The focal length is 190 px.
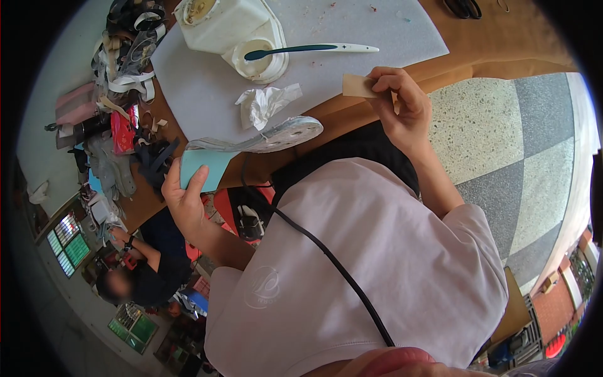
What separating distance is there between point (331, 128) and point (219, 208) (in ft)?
1.934

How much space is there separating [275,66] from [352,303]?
291mm

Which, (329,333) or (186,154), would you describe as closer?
(329,333)

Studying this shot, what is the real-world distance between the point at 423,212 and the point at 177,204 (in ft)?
0.966

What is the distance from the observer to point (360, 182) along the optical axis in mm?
219

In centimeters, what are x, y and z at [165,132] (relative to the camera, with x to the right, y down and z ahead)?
(-35.0, -15.5, 35.2)

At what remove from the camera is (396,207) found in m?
0.190

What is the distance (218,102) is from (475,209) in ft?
1.465

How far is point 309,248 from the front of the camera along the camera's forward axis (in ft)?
0.617

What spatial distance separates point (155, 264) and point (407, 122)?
1208 millimetres

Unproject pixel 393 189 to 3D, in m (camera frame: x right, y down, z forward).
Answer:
(0.095, -0.007, 0.208)

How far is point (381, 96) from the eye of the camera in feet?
0.631

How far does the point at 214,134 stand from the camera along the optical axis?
308 millimetres

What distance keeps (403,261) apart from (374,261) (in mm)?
29

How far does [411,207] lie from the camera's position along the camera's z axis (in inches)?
7.60

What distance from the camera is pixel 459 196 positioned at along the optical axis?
0.282 m

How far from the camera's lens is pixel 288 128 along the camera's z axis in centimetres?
12.6

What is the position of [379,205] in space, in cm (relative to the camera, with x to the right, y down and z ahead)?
(7.1, 1.0, 19.3)

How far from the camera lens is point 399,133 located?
191 millimetres
